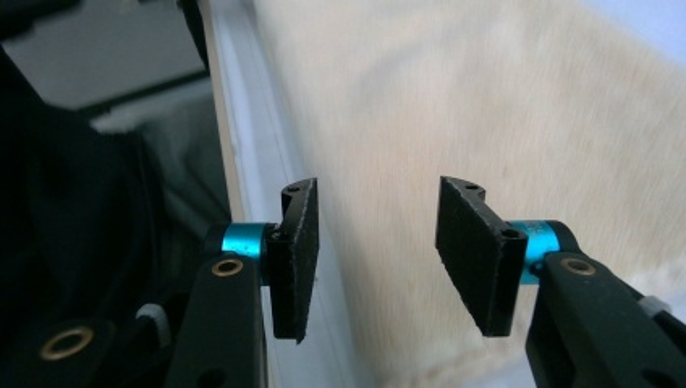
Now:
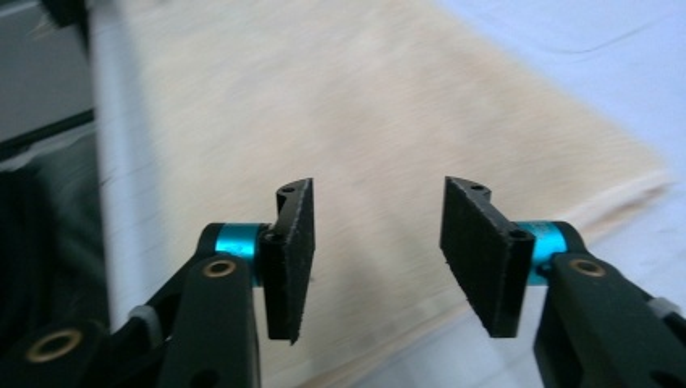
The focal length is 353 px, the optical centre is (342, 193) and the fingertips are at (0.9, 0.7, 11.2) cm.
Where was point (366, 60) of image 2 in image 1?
[501, 53]
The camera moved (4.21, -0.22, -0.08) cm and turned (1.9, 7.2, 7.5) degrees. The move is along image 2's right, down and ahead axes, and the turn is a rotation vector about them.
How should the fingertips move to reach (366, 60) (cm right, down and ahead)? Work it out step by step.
In image 1: (501, 53)
Lens distortion: small
Corrected for the turn = (501, 53) rotated by (-1.9, -7.2, -7.5) degrees = (431, 56)
Parallax in x = 431 - 366 = 65 px
Pixels from centre = 431 - 342 = 89 px
Depth = (focal length * move right - pixels from centre * move ahead) / parallax = (353 * 4.21 - 89 * (-0.08)) / 65 = (1486.13 - (-7.12)) / 65 = 1493.25 / 65 = 23.0 cm
Right of the camera = (x - centre x) * depth / focal length = (366 - 342) * 23.0 / 353 = 1.6 cm
Down from the camera = (y - centre y) * depth / focal length = (60 - 193) * 23.0 / 353 = -8.7 cm
From the fingertips = (right, down, depth) - fingertips = (1.6, -8.7, 23.0) - (0.9, 0.7, 11.2) = (0.7, -9.4, 11.8) cm
Between the fingers? no
